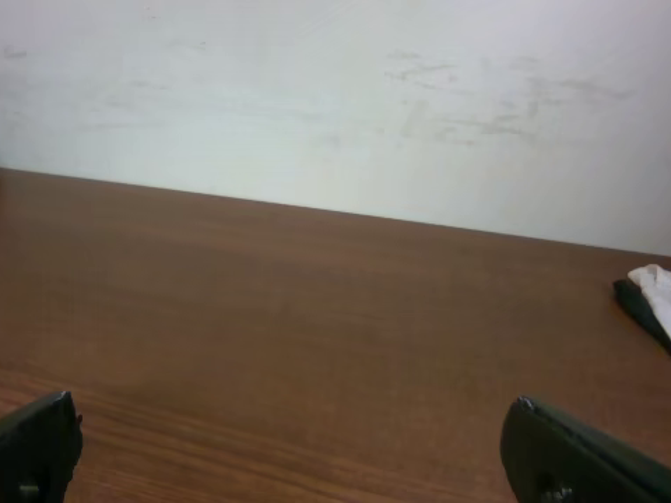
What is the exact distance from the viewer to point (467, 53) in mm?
533

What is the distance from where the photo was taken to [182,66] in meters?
0.58

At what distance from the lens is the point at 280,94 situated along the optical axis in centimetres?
58.0

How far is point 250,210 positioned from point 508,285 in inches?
13.23

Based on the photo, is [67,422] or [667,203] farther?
[667,203]

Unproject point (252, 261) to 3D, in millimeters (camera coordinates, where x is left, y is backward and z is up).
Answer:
(93, -499, -12)

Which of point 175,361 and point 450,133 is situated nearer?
point 175,361

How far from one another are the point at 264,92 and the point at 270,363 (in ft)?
1.22

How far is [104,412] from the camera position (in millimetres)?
299

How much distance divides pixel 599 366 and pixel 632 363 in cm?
3.4

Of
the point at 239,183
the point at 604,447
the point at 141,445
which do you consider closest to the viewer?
the point at 604,447

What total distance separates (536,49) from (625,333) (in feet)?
1.03

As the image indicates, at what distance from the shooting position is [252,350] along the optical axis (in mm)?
373

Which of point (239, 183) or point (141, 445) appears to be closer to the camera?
point (141, 445)

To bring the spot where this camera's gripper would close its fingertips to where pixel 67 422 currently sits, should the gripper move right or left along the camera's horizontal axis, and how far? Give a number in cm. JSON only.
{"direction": "left", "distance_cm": 4.4}

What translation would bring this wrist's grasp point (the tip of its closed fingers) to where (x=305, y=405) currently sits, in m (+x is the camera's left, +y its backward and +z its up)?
(0.013, -0.232, -0.077)

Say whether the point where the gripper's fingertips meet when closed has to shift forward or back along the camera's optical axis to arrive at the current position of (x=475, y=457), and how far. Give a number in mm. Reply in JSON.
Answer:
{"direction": "forward", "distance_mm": 212}

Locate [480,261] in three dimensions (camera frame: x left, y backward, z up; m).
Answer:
(-0.167, -0.549, -0.012)

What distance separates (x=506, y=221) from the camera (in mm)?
622

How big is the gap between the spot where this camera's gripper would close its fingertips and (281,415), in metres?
0.24

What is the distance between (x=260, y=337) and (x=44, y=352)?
6.89 inches

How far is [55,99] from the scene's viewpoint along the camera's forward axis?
2.035 ft

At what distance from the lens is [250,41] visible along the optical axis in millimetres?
554

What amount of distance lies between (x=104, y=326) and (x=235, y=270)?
14.7cm

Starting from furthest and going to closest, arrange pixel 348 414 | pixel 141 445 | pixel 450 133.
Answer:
pixel 450 133 > pixel 348 414 > pixel 141 445

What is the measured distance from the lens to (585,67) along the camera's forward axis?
52.6 cm

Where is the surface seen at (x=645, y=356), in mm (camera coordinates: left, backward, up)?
(-269, -422, -92)
